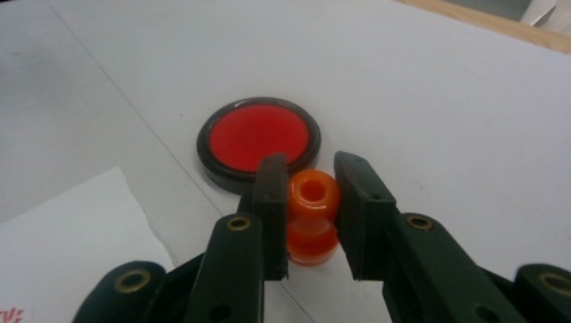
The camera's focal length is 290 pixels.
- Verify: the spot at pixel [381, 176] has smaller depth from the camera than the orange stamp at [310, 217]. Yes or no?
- no
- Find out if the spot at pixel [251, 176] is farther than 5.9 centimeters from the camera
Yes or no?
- yes
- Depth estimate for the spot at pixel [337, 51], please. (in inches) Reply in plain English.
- The camera sees the spot at pixel [337, 51] at a depth of 9.9 inches.
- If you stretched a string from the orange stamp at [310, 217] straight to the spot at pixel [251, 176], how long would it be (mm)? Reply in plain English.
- Measured in 3D, the distance from the orange stamp at [310, 217] to the spot at pixel [251, 176] is 62 millimeters.
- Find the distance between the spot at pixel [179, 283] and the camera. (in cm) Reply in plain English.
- The spot at pixel [179, 283] is at a depth of 6.2 centimeters.
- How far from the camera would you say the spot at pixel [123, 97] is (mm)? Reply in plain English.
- Measured from the camera, the spot at pixel [123, 97] is 213 millimeters away.
